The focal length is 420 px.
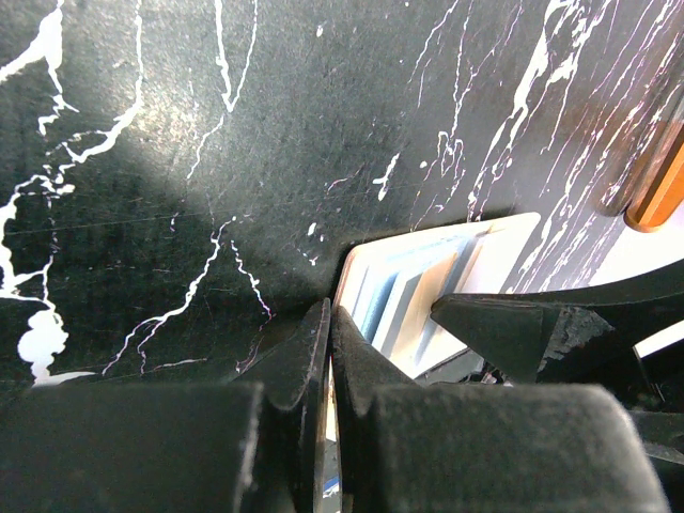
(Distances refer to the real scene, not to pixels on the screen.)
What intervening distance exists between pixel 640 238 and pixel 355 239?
64.5cm

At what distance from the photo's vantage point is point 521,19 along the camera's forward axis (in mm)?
141

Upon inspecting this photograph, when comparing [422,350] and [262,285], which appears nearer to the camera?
[262,285]

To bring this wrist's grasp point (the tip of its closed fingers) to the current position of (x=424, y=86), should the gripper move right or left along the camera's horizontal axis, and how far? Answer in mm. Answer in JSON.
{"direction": "right", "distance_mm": 29}

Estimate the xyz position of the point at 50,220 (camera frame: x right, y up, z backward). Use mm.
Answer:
(-51, 7, -74)

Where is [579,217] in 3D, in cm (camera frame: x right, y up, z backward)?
(20.9, 3.6, -35.4)

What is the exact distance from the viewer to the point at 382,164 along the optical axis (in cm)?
13.0

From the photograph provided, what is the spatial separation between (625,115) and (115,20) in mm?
335

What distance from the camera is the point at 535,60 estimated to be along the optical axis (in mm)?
162

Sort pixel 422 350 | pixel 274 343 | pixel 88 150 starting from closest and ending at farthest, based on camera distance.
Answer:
pixel 88 150 → pixel 274 343 → pixel 422 350

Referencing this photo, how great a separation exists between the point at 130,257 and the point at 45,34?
1.68 inches

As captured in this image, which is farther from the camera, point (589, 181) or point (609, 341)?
point (589, 181)

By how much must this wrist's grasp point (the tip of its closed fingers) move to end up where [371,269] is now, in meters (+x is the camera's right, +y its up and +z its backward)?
(0.015, 0.015, -0.005)

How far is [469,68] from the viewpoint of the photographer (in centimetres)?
13.5

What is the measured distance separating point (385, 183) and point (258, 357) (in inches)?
2.80

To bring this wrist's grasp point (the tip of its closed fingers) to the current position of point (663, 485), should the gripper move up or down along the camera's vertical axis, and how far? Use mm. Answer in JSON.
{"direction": "down", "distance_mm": 57}

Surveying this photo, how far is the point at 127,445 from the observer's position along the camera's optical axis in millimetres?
31

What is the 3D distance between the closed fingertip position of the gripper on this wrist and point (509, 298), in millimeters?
93

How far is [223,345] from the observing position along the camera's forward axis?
12.4cm

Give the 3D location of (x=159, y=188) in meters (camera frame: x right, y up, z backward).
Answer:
(-0.035, 0.014, -0.085)

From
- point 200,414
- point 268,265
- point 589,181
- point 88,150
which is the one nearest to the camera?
point 200,414

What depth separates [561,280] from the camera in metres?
0.454

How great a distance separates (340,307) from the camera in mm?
141

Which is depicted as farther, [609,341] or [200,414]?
[609,341]

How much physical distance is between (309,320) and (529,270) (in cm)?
26.5

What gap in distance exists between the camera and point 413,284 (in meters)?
0.184

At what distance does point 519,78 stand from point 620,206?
1.285ft
